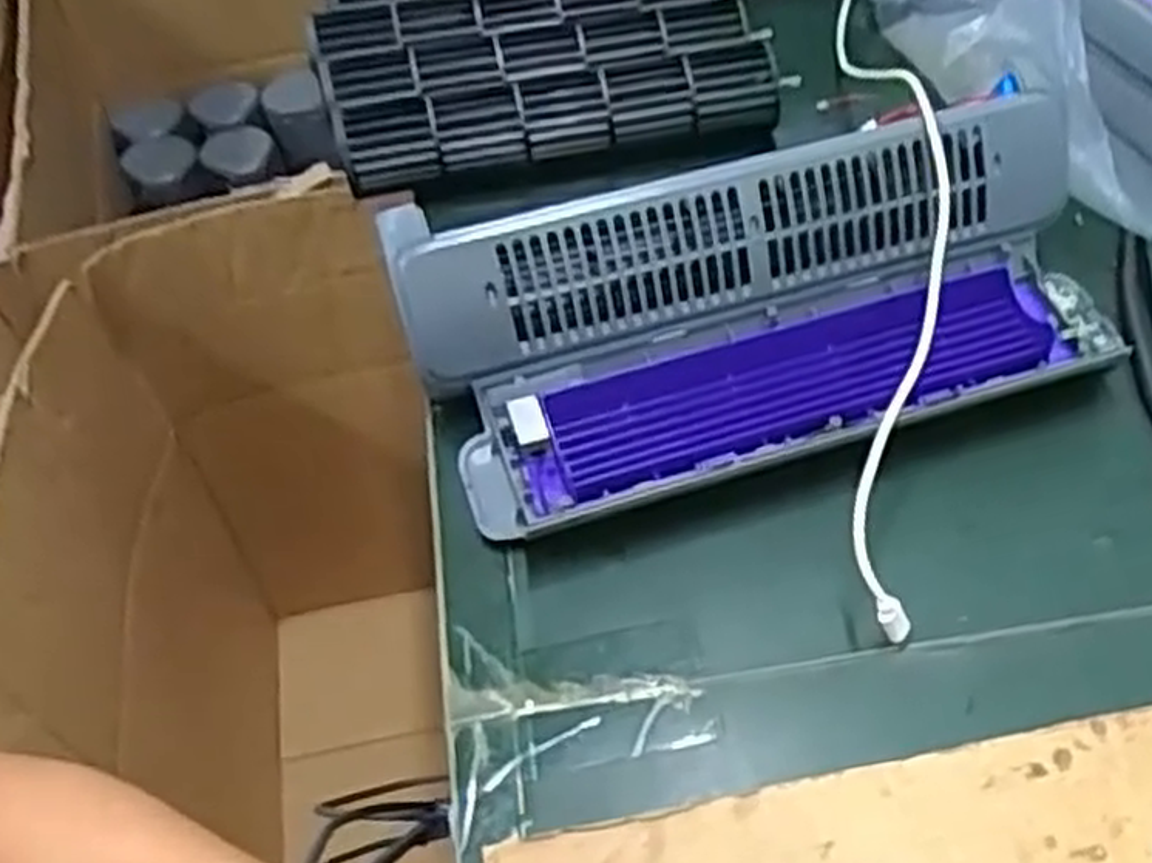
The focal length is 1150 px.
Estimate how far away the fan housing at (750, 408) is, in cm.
50.2
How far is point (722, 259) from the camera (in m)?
0.485
